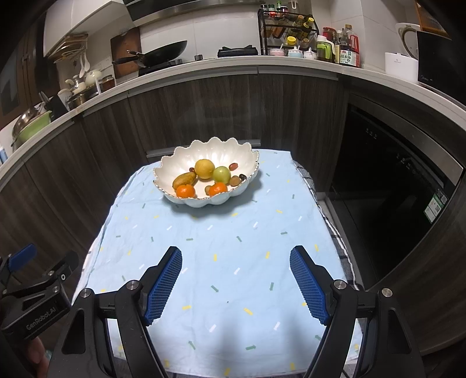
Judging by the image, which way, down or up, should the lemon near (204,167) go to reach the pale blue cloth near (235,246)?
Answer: down
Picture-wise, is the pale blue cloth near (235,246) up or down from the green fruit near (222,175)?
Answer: down
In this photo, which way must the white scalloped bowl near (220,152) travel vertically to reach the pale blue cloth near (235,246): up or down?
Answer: down
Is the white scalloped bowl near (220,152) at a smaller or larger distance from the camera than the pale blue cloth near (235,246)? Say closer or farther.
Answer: farther
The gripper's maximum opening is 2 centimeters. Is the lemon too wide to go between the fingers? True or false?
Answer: true
